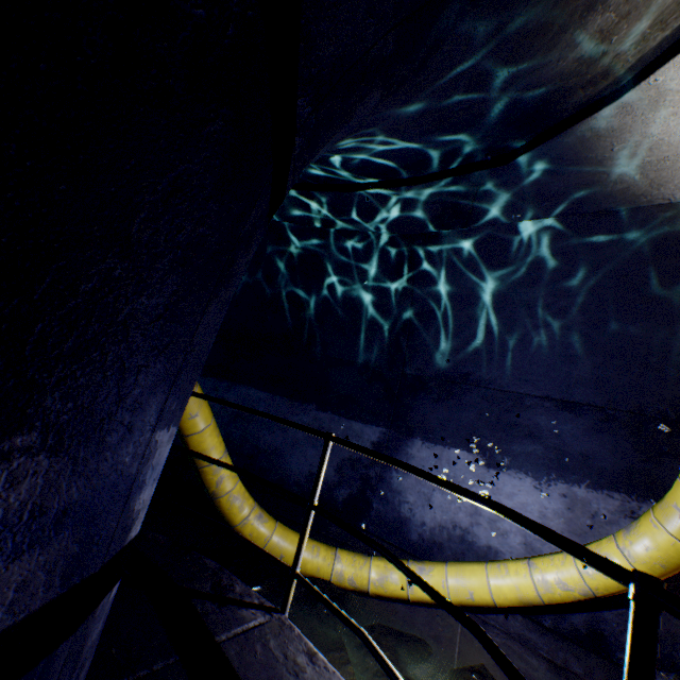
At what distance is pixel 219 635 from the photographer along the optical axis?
200 cm

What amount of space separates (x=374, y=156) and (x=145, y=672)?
3.73m

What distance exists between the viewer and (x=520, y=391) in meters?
4.55

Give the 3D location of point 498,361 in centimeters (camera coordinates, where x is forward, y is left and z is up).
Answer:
(471, -220, -30)

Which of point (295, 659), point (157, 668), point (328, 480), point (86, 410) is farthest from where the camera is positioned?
point (328, 480)

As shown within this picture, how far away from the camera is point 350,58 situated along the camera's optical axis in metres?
1.08

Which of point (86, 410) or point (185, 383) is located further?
point (185, 383)

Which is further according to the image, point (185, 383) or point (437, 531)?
point (437, 531)

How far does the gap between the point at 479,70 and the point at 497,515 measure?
4.68 meters

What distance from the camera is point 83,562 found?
2.41ft

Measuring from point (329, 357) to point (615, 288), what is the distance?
159 inches

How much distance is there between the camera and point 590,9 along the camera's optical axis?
1668 mm

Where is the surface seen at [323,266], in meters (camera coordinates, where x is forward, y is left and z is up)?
(5.50, 0.27, 1.19)

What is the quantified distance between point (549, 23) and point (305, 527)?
3.29 m

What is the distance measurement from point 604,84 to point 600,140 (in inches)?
15.6

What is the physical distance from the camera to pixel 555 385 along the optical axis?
428 centimetres

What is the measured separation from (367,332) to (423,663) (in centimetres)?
415

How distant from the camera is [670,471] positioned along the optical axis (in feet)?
11.9

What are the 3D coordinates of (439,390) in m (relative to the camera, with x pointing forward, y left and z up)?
(5.21, -1.52, -0.77)

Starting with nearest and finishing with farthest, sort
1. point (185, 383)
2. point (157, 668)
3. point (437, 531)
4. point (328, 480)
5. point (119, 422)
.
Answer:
point (119, 422) < point (185, 383) < point (157, 668) < point (437, 531) < point (328, 480)

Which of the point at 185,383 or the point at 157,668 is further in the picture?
the point at 157,668

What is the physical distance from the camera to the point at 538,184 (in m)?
2.97

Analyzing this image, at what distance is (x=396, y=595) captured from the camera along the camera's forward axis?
410 cm
